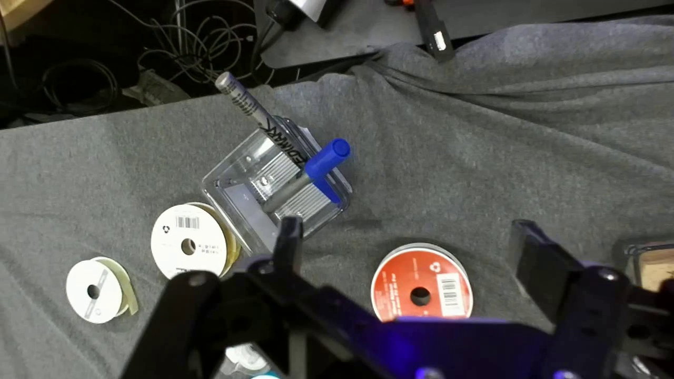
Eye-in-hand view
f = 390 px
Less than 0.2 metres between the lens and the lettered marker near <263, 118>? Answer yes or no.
no
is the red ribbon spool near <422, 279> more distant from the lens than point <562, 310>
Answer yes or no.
yes
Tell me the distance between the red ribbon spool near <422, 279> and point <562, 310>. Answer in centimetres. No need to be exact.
around 30 centimetres
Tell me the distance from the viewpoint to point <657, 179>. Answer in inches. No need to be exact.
around 14 inches
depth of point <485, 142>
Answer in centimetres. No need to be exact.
around 38 centimetres
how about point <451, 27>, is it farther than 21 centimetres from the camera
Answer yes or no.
yes
